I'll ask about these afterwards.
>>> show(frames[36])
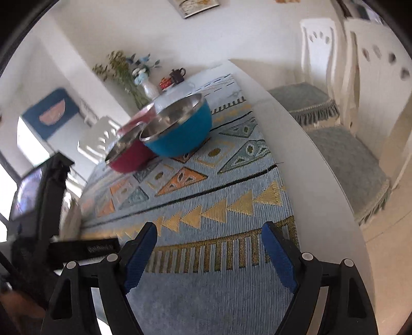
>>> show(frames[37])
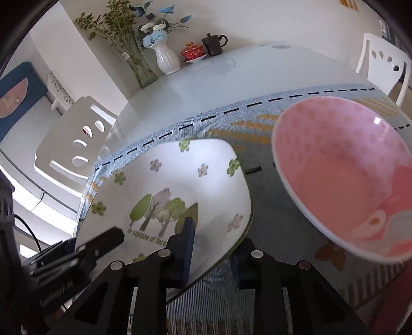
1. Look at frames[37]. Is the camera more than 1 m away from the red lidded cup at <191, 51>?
No
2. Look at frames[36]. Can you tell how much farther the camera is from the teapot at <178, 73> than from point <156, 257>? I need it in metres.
That's about 0.727 m.
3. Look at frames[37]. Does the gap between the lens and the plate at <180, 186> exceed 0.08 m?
Yes
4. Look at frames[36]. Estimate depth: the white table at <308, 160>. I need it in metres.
The depth is 0.132 m.
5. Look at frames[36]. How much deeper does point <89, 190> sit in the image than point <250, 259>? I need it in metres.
Point <89, 190> is 0.340 m farther back.
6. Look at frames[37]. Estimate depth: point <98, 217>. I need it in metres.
I'd say 0.155 m.
